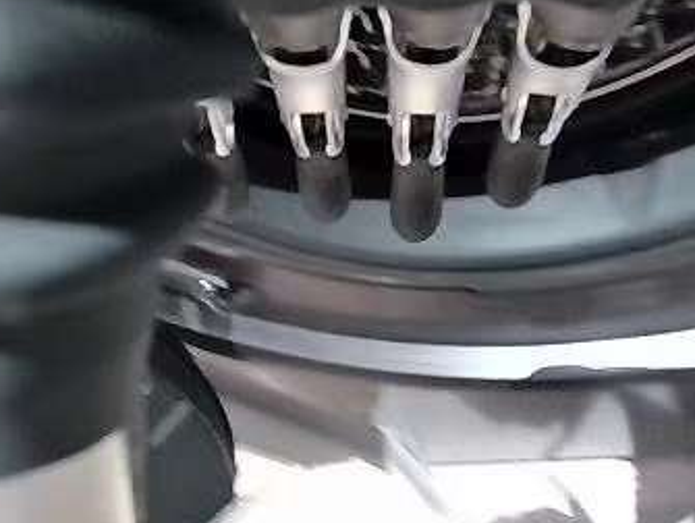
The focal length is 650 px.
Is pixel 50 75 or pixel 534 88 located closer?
pixel 50 75

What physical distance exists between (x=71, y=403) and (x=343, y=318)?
0.951 ft

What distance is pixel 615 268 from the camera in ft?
0.93

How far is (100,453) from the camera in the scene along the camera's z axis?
6.4 centimetres

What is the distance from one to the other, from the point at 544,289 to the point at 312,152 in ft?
0.59

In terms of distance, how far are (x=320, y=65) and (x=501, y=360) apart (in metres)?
0.26

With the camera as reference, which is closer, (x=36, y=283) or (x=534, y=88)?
(x=36, y=283)

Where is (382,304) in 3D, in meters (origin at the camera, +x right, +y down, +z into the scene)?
(0.018, 0.022, 0.336)

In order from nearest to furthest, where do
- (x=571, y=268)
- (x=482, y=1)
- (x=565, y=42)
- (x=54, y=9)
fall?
(x=54, y=9), (x=482, y=1), (x=565, y=42), (x=571, y=268)

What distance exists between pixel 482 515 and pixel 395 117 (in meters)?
0.52

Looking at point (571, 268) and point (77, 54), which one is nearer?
point (77, 54)

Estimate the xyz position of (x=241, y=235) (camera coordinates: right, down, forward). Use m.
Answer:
(-0.047, -0.011, 0.298)

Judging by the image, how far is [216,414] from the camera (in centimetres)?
34.1

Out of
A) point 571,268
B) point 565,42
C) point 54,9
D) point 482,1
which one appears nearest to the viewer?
point 54,9

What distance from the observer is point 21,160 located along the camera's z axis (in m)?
0.05

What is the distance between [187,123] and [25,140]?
15 mm

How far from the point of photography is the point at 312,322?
0.35 metres

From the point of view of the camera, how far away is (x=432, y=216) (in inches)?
6.98

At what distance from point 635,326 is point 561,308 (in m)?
0.04

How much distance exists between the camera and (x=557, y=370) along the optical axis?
35.2 centimetres

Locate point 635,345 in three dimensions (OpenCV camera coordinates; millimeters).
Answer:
(145, 43, 331)

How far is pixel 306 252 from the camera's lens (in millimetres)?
300

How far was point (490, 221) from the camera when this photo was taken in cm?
30.0
